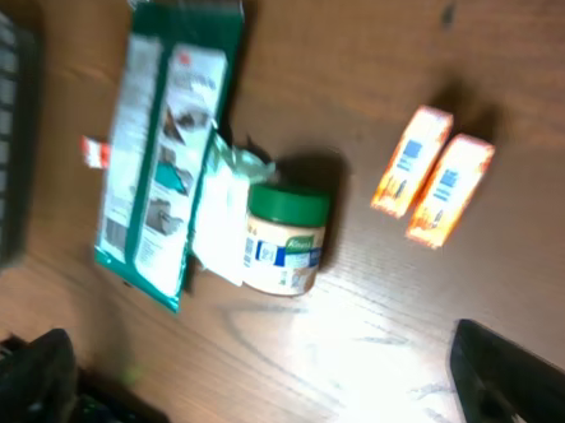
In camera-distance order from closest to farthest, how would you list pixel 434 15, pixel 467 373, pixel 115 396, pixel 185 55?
pixel 467 373, pixel 434 15, pixel 185 55, pixel 115 396

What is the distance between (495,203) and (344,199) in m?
0.114

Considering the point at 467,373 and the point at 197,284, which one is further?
the point at 197,284

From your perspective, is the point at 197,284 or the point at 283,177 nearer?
the point at 283,177

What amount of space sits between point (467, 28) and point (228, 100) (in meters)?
0.207

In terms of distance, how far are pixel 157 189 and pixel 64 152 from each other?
0.582 ft

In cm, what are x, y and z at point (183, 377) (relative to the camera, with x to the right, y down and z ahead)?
(-11.4, 18.9, 46.4)

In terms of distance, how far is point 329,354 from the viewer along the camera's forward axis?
38.9 cm

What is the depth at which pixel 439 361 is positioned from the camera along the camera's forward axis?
1.150 feet

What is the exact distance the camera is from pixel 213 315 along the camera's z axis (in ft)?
1.432

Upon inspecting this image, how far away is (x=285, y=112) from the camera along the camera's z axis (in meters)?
0.375

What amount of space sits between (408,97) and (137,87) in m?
0.263

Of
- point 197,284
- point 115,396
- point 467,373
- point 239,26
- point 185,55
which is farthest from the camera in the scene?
point 115,396

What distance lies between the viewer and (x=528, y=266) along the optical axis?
1.039 ft

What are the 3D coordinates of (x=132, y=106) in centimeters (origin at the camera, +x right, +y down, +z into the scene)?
(-15.6, -10.9, 41.8)

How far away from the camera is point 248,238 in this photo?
1.098 ft

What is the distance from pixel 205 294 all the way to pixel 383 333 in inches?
7.23

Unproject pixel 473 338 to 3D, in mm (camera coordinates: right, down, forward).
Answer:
(39, 26, 88)

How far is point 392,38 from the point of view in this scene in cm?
33.3

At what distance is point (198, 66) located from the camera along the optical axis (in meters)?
0.371

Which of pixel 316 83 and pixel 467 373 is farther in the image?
pixel 316 83

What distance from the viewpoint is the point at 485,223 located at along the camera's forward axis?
1.064ft

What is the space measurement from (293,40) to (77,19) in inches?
10.82
